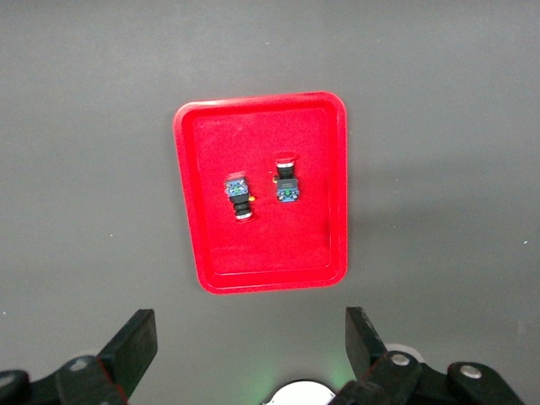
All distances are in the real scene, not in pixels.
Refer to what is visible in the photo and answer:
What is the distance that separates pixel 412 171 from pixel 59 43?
59.0 cm

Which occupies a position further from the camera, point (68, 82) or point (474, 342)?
point (474, 342)

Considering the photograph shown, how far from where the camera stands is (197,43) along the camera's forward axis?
48.9 cm

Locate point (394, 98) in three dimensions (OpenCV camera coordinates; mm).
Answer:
(194, -172, 518)

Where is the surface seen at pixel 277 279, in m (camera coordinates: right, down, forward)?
(0.008, 0.135, 0.602)

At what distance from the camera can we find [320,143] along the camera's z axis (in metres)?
0.535

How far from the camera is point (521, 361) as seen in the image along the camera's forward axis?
2.236 ft

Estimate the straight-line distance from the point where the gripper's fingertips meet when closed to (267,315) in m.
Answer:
0.497

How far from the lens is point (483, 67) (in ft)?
1.660

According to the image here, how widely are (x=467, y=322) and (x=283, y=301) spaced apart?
1.228ft

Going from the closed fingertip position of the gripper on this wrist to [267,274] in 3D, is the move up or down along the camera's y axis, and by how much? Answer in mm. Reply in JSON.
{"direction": "down", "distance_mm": 65}

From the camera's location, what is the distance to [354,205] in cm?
57.2

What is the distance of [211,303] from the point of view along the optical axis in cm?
62.6

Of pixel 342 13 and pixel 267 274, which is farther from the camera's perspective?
pixel 267 274

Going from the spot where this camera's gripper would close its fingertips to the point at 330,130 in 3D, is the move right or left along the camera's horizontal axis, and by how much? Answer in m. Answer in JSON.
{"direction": "right", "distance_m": 0.103}

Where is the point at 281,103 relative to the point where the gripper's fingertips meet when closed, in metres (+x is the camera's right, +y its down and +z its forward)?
(0.024, -0.219, 0.333)

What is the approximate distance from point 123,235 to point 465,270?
635 mm

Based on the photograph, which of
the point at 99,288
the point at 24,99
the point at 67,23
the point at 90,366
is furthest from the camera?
the point at 99,288

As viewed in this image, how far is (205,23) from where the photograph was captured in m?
0.481

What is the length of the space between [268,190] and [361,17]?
299mm

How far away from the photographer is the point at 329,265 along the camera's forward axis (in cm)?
60.2

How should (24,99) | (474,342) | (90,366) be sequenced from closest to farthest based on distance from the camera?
(90,366)
(24,99)
(474,342)

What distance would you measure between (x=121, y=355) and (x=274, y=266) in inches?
19.45

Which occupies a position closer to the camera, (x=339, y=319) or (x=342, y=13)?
(x=342, y=13)

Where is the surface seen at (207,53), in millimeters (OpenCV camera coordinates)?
(-98, -231, 493)

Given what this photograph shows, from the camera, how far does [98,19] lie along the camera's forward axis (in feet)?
1.563

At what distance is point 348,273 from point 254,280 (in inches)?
6.90
